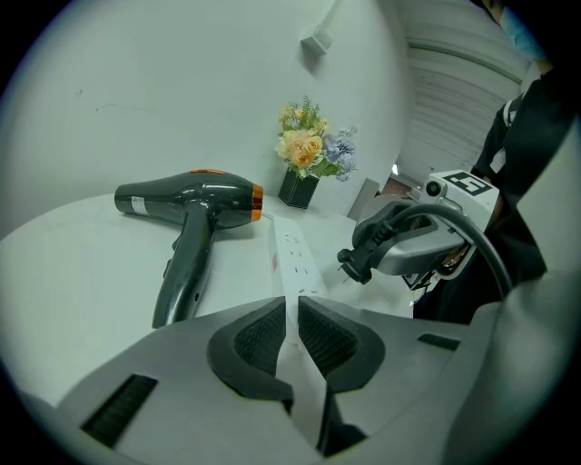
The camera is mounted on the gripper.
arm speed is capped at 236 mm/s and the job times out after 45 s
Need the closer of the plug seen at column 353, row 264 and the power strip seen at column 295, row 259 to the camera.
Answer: the plug
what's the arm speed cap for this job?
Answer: 236 mm/s
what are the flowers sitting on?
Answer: a white table
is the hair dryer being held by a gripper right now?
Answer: no, it isn't
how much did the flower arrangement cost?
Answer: i can't tell its price from a photo.
